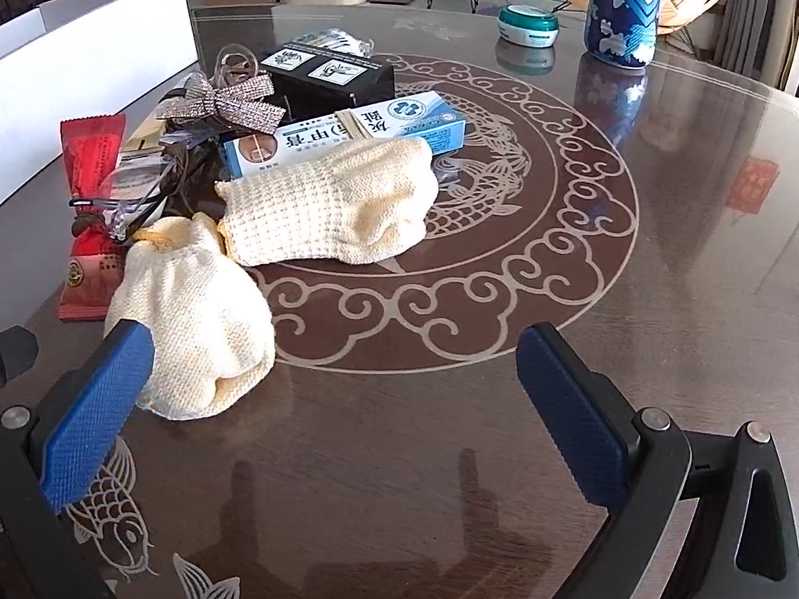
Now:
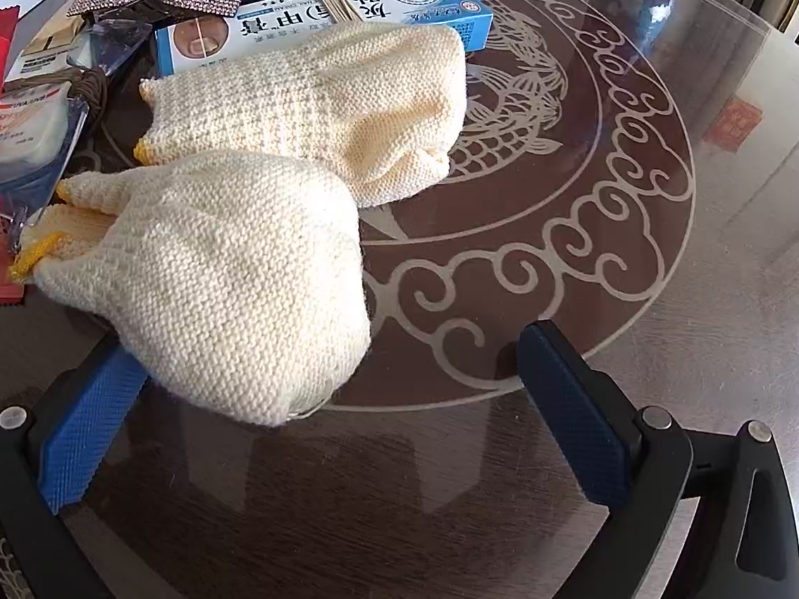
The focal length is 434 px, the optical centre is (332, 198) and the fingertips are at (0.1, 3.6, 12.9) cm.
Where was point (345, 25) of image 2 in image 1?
[355, 140]
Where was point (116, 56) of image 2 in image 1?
[194, 156]
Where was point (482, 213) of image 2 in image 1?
[458, 255]
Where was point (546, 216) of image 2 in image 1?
[505, 254]
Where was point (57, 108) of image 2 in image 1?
[156, 190]
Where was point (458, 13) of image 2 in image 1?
[438, 122]
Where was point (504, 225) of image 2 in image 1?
[473, 262]
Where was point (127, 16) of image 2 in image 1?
[201, 126]
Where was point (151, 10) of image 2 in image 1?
[218, 123]
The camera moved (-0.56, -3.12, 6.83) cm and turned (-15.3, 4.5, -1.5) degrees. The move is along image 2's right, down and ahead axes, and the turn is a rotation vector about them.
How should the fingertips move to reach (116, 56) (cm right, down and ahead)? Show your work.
Same point in image 1: (194, 156)
Lens distortion: too large to triangulate
Depth ~ 15.7 cm
Right of the camera ~ -8.9 cm
Down from the camera ~ -5.9 cm
From the fingertips = (right, down, depth) - fingertips = (-8.9, -5.9, 15.7) - (0.1, 3.6, 12.9) = (-9.0, -9.5, 2.8) cm
If I closed now, would that point be between the fingertips? no
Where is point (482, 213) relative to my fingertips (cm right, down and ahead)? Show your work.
Same point in image 1: (458, 255)
Lens distortion: small
With the camera's turn undone = (458, 255) rotated by (15.3, -4.5, 1.5) degrees = (422, 141)
Disparity in y = 141 - 213 = -72 px
Pixels from centre = 141 - 198 = -57 px
Depth = (focal length * move down - pixels from centre * move ahead) / disparity = (434 * (-3.12) - (-57) * 6.83) / (-72) = (-1354.08 - (-389.31)) / (-72) = -964.77 / (-72) = 13.4 cm
Right of the camera ~ 4.8 cm
Down from the camera ~ 0.5 cm
From the fingertips = (right, down, depth) - fingertips = (4.8, 0.5, 13.4) - (0.1, 3.6, 12.9) = (4.7, -3.1, 0.5) cm
If I closed now, would that point be between the fingertips? no
